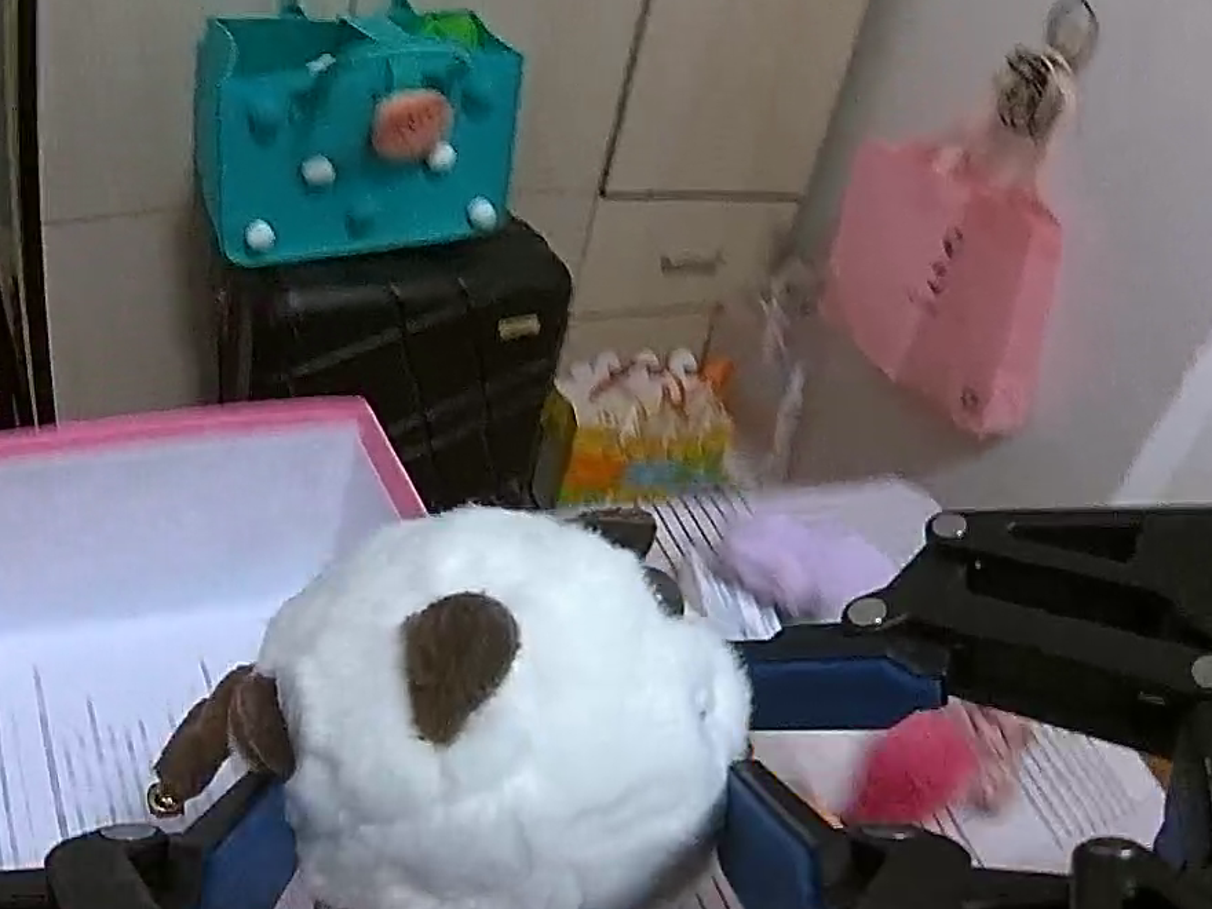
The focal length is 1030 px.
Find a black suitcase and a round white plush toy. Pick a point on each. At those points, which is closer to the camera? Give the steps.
Black suitcase: at (395, 354), depth ≈ 100.1 cm
Round white plush toy: at (506, 712), depth ≈ 12.3 cm
Compare the depths: 12.3 < 100.1
Answer: round white plush toy
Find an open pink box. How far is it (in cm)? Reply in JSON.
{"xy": [134, 430], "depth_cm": 37.4}
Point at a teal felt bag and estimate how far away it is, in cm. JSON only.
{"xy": [354, 134], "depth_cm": 87.1}
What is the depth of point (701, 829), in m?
0.132
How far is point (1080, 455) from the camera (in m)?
1.005
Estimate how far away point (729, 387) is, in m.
1.475
